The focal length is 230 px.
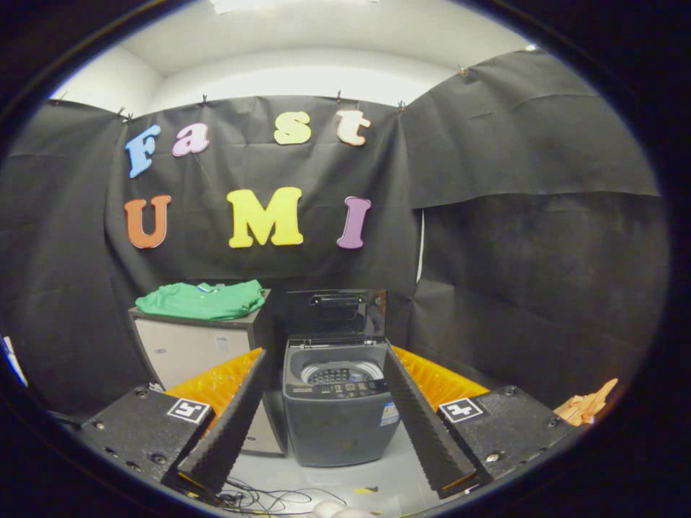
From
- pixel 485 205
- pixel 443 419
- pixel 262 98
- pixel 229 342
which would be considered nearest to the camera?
pixel 443 419

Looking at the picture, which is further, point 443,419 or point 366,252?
point 366,252

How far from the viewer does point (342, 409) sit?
45.8 cm

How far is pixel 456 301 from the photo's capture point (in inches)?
36.82

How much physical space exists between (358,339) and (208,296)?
54.1cm

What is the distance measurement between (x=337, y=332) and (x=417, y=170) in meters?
0.936

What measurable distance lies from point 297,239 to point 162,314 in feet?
2.457

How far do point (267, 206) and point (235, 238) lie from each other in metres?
0.233

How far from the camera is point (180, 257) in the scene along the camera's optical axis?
945mm

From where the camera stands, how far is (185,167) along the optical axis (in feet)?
2.869

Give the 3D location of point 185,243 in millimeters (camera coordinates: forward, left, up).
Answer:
(942, 784, 92)

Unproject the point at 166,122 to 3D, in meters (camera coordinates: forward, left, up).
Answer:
(0.765, 0.996, 0.913)

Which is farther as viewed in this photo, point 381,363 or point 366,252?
point 366,252

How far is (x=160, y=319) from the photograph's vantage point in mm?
443

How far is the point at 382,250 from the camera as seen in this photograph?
1.210m

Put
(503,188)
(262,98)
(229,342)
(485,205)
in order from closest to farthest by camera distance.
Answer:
1. (229,342)
2. (503,188)
3. (485,205)
4. (262,98)

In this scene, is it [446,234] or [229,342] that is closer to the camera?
[229,342]

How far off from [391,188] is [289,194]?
52.5 cm

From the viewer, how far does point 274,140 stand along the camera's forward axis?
0.993 m

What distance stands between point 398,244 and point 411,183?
14.62 inches

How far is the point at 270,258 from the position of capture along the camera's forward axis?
1.078 metres

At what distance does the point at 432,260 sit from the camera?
1084 millimetres

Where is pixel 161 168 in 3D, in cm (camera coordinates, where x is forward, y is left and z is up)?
(82.9, 95.1, 55.7)
